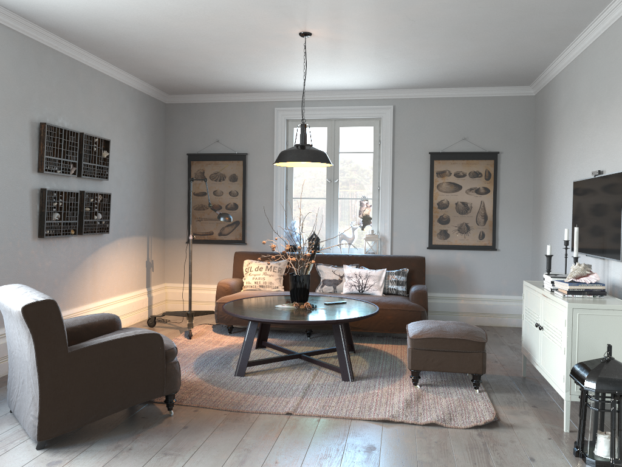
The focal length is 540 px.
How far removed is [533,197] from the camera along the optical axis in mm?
6155

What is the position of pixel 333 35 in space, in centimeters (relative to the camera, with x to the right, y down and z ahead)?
(18, -161, 447)

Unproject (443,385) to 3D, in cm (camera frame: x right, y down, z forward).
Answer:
(97, 114, 394)

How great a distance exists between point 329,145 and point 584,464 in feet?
15.1

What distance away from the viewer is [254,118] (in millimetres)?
6682

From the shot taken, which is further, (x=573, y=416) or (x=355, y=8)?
(x=355, y=8)

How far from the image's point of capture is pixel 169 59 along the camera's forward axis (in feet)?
17.2

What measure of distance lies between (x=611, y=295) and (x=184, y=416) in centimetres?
303

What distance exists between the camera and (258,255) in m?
6.11

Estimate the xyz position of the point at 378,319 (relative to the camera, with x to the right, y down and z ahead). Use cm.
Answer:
(65, 85, 514)

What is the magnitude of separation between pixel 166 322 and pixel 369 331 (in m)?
2.43

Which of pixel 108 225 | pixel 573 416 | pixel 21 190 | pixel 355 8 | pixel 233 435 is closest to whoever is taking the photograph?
pixel 233 435

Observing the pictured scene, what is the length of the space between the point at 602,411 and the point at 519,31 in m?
2.98

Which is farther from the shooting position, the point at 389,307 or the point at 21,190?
the point at 389,307

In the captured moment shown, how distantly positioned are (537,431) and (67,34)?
4.62 metres

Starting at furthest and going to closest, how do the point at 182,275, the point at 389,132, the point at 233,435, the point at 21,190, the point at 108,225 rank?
the point at 182,275, the point at 389,132, the point at 108,225, the point at 21,190, the point at 233,435

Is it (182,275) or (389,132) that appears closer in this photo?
(389,132)

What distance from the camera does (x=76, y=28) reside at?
4.38 meters

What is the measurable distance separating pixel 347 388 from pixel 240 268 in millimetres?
2571

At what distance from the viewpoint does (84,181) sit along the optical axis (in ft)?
16.8

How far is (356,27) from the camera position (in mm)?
4273

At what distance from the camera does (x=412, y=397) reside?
361cm

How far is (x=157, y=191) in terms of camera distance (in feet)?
21.9
